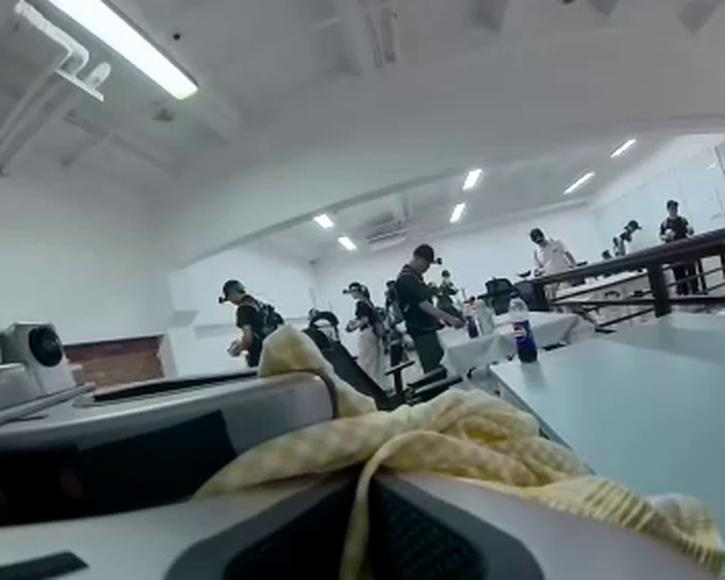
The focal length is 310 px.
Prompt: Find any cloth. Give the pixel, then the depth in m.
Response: (x=420, y=459), 0.10 meters

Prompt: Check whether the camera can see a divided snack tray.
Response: No

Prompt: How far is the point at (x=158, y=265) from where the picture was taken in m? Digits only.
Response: 3.04

